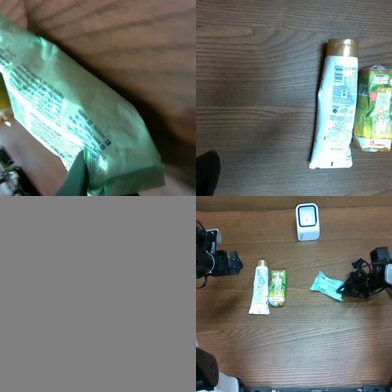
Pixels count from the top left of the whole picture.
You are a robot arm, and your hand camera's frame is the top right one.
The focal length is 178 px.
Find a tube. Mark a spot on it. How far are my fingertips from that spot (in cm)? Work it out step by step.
Where the fingertips would meet: at (307, 161), depth ≈ 9.5 cm
Tube: at (337, 103), depth ≈ 27.0 cm
Ahead = object depth - fingertip depth = 27.0 - 9.5 = 17.5 cm
Right of the fingertips ≈ 4.4 cm
Down from the fingertips ≈ -2.6 cm
Total distance = √(ahead² + right² + down²) = √(17.5² + 4.4² + (-2.6)²) = 18.2 cm
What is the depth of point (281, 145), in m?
0.294
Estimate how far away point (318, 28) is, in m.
0.287
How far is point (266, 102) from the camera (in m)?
0.283
